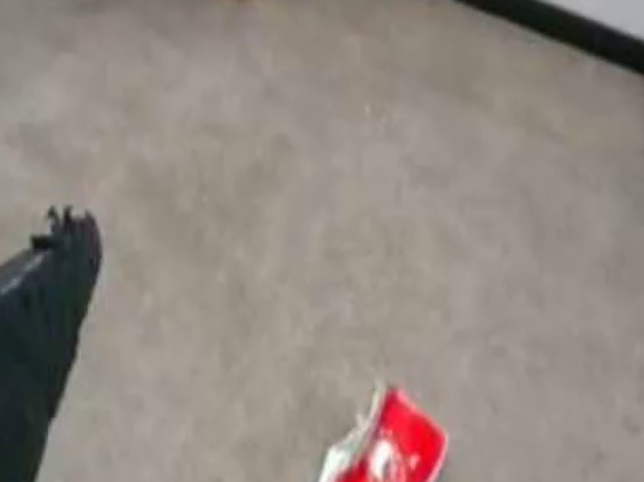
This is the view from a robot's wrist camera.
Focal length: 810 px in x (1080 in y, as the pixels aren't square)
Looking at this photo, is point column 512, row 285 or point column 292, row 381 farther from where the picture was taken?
Point column 512, row 285

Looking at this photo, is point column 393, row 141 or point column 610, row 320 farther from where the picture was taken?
Point column 393, row 141

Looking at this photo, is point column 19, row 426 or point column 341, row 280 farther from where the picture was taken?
Point column 341, row 280

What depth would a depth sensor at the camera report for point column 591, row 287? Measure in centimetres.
Roughly 95.1cm

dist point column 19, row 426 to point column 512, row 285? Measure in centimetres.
Roughly 85.4cm

